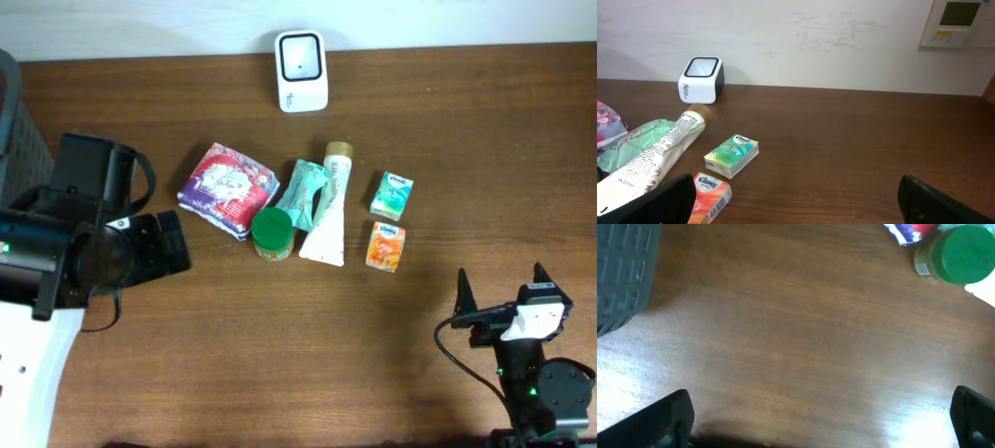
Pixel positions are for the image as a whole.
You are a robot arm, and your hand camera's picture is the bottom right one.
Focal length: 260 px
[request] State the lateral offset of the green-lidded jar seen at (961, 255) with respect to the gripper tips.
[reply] right: 0.151 m
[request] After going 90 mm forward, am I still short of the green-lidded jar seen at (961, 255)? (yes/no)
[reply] yes
